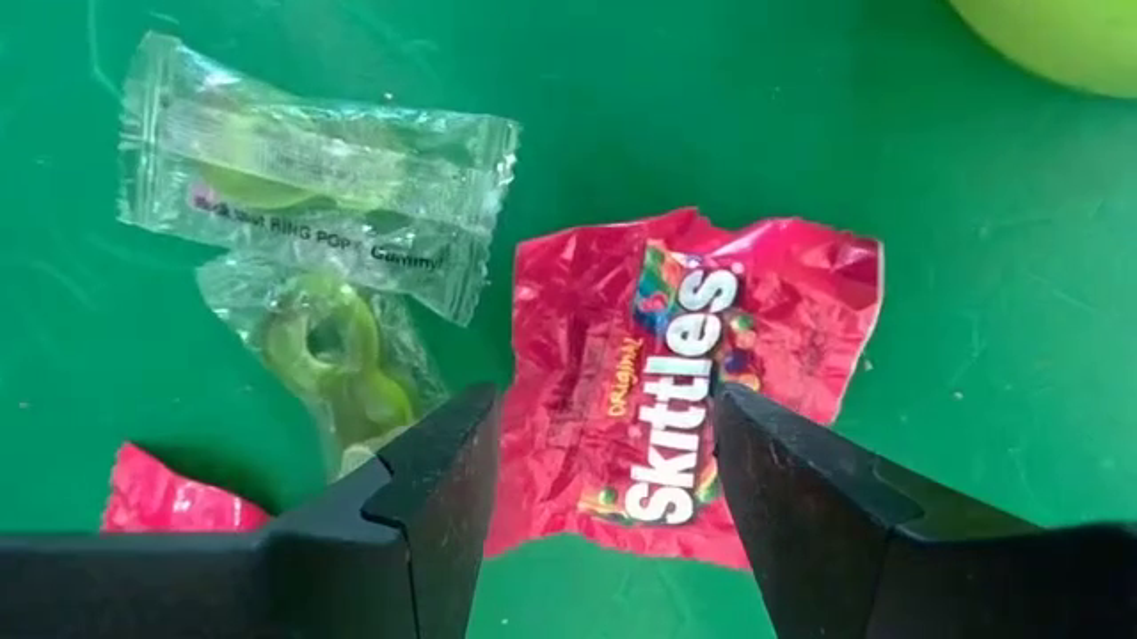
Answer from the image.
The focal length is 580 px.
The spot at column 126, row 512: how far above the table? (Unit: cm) 0.0cm
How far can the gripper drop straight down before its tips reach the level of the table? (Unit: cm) 2.1cm
